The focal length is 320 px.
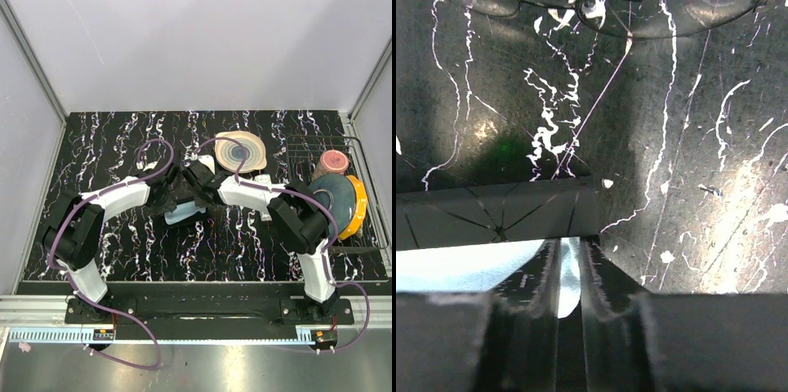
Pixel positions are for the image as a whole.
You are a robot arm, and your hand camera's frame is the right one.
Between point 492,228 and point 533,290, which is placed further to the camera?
point 492,228

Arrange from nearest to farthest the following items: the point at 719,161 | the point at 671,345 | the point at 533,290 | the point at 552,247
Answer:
1. the point at 671,345
2. the point at 533,290
3. the point at 552,247
4. the point at 719,161

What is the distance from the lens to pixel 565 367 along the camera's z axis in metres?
0.176

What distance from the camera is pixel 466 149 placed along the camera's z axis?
14.8 cm

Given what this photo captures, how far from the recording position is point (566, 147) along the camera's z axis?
14.8 cm

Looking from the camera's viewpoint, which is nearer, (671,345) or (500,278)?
(671,345)

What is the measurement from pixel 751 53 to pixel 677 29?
3.3 cm

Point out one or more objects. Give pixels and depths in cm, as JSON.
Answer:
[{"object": "sunglasses", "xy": [669, 20], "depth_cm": 13.5}]

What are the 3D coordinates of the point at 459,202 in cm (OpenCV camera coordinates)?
(-5.7, 0.3, 13.3)

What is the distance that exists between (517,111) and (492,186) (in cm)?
3.7

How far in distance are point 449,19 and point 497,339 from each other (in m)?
0.140

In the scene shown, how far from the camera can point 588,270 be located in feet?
0.365

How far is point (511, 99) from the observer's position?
142 millimetres

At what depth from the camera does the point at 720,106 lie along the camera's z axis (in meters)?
0.144

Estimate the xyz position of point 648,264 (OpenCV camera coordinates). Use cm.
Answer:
(2.8, 3.5, 16.4)

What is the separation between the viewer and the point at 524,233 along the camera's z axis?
138 millimetres

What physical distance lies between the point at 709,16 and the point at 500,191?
0.115 meters

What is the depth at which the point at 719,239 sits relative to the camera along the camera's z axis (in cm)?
16.1
